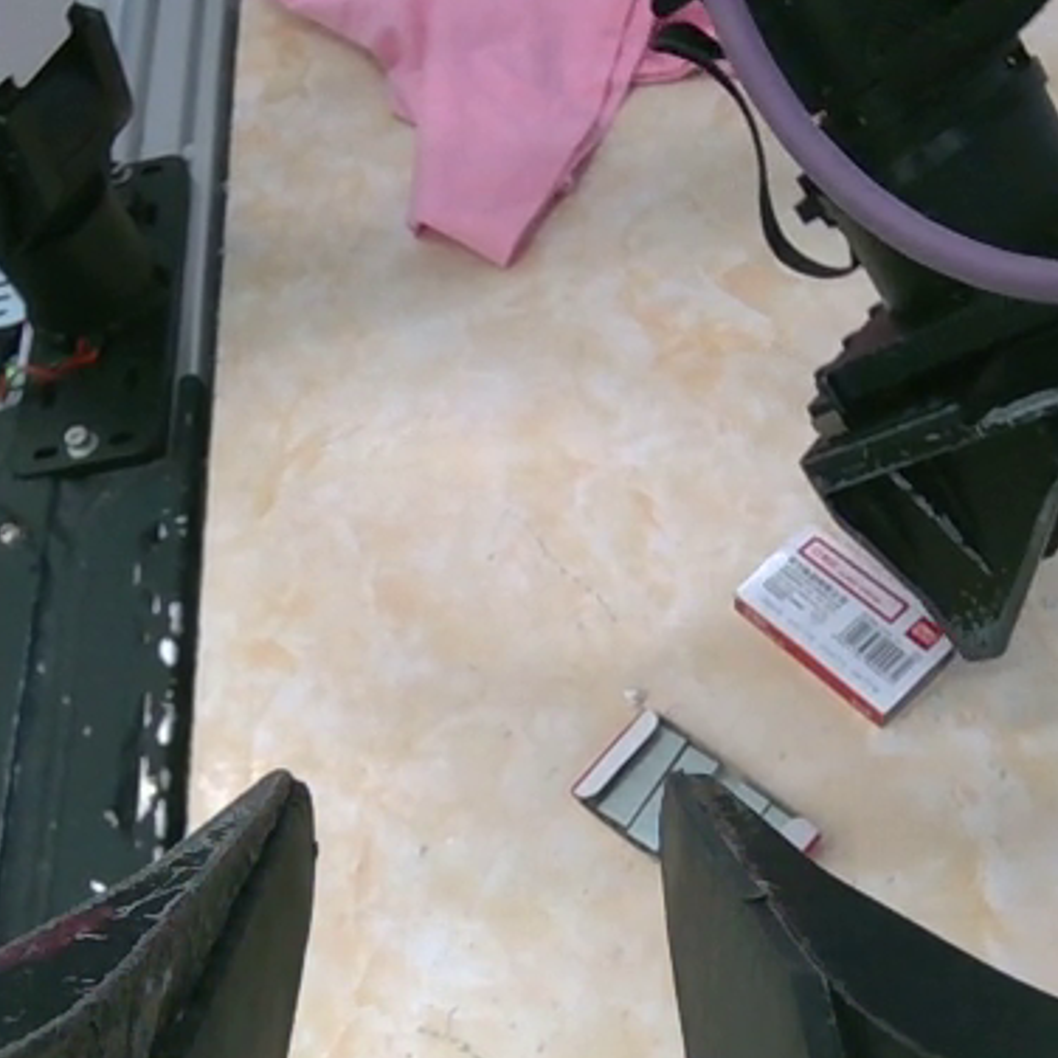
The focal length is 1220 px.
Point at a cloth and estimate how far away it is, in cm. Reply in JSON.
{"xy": [502, 32], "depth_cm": 59.4}
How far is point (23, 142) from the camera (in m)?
0.453
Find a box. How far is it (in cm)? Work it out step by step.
Location: (834, 609)
Opposite edges: (772, 558), (924, 684)
Apparent size = √((924 − 772)² + (684 − 558)²) = 197 px
Actual size ≈ 6.9 cm
Distance from the camera = focal length × actual size / apparent size = 1220 × 6.9 / 197 = 42.7 cm
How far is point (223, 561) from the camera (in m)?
0.492
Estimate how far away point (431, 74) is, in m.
0.581
